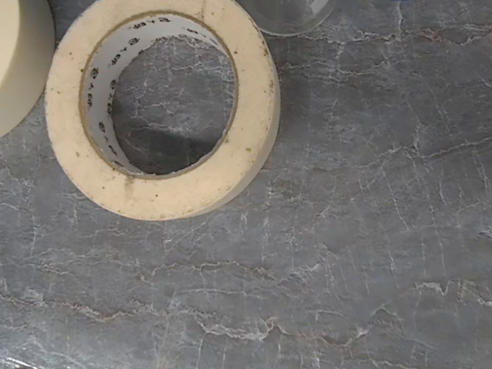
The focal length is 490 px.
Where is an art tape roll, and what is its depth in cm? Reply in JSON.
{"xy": [157, 8], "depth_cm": 25.6}
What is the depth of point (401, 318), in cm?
25.6
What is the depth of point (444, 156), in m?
0.268
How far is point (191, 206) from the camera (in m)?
0.237
